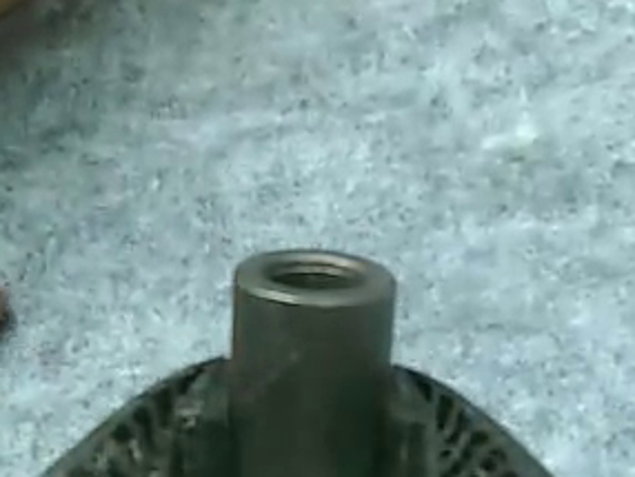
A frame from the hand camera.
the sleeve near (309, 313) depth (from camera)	10.8 centimeters
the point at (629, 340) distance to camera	16.0 centimeters
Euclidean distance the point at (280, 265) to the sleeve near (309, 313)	1.1 centimeters
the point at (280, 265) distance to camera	11.7 centimeters
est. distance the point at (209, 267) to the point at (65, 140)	4.0 centimeters
